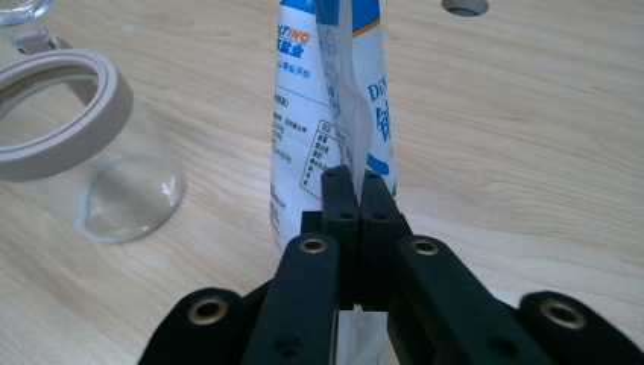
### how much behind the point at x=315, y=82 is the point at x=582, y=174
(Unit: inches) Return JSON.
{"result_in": 4.3}

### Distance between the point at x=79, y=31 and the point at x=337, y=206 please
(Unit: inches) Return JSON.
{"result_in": 16.8}

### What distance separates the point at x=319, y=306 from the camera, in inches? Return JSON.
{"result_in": 2.2}

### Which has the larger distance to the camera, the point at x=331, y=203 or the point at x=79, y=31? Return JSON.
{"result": "point at x=79, y=31"}

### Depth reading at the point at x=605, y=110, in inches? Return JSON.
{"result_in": 10.4}

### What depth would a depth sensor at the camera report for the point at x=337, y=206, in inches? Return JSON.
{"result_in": 3.4}

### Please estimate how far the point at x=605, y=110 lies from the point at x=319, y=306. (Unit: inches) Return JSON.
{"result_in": 12.6}

